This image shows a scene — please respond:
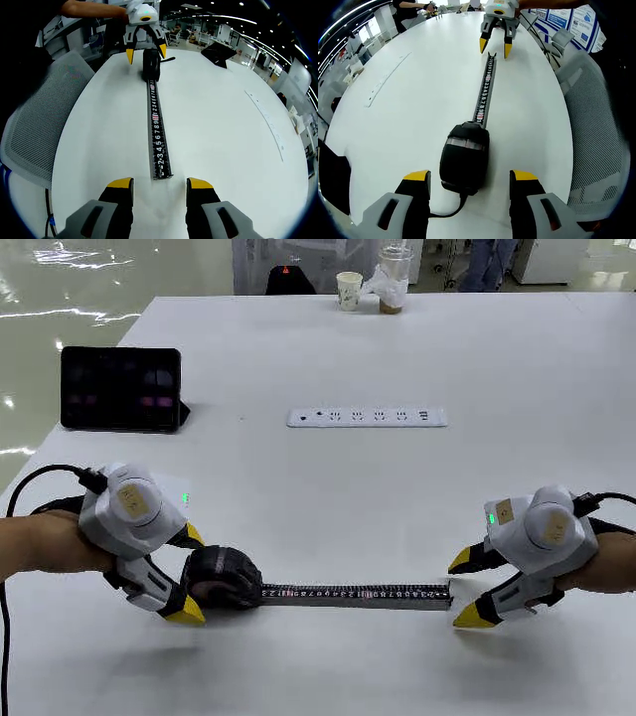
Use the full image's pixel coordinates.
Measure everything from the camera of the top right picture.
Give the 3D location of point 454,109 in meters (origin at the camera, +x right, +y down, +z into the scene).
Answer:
(-0.046, -0.021, 0.221)

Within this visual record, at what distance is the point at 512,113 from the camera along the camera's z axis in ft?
0.715

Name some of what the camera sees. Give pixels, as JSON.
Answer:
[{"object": "grey mesh chair", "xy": [591, 113]}]

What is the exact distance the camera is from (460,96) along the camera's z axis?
237mm

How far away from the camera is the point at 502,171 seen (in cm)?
16.8

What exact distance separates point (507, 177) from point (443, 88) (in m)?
0.236

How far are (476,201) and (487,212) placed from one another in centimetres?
3.0

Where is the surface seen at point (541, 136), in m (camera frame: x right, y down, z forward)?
(0.135, 0.035, 0.196)

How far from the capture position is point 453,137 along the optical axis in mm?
98

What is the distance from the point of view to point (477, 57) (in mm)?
312

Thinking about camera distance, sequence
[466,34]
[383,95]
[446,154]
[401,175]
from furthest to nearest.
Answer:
[466,34] → [383,95] → [401,175] → [446,154]

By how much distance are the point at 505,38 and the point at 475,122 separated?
0.264 metres

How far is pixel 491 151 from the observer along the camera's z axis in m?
0.184

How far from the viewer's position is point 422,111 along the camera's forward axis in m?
0.219

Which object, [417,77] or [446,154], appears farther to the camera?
[417,77]

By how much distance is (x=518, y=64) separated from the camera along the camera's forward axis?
303 mm

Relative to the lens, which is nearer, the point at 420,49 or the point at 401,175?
the point at 401,175

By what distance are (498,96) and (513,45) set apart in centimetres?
33.1
